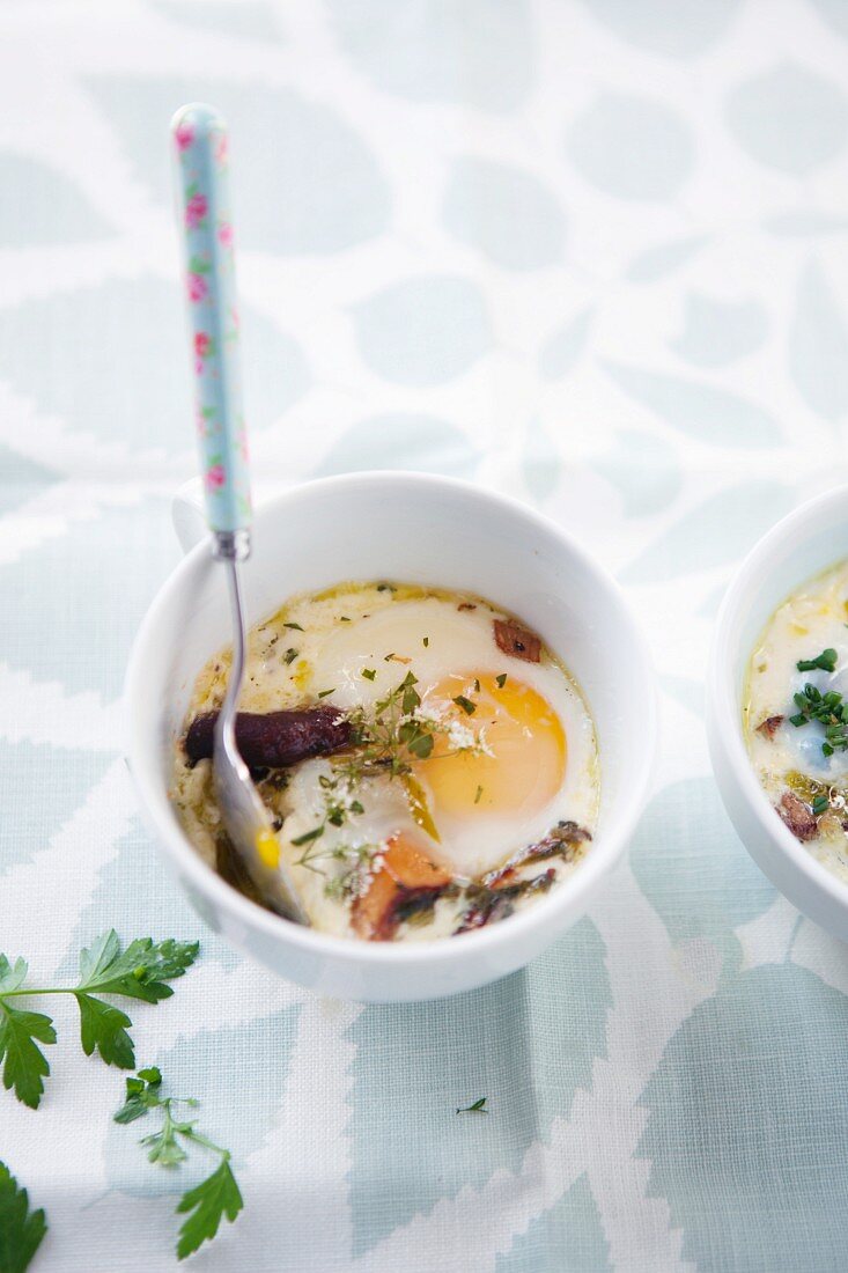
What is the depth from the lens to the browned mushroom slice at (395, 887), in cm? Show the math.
Edges: (429, 851), (360, 937)
Actual size across the view ≈ 2.5 cm
Size in pixels = √((429 − 360)² + (937 − 851)²) = 110 px
Focal length ≈ 1780 px
Distance = focal length × actual size ÷ size in pixels = 1780 × 2.5 ÷ 110 = 40.5 cm
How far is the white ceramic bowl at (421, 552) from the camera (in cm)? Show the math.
Edges: (125, 738), (658, 738)
Actual size across the view ≈ 12.3 cm
Size in pixels = 658 − 125 = 533 px
Distance = focal length × actual size ÷ size in pixels = 1780 × 12.3 ÷ 533 = 41.1 cm
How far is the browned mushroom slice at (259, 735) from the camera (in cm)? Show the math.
Edges: (182, 745), (356, 736)
Actual size across the view ≈ 4.0 cm
Size in pixels = √((356 − 182)² + (745 − 736)²) = 174 px
Distance = focal length × actual size ÷ size in pixels = 1780 × 4.0 ÷ 174 = 40.9 cm
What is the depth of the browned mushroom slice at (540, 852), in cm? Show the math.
Edges: (492, 888), (577, 823)
Actual size across the view ≈ 2.5 cm
Size in pixels = √((577 − 492)² + (888 − 823)²) = 107 px
Distance = focal length × actual size ÷ size in pixels = 1780 × 2.5 ÷ 107 = 41.6 cm
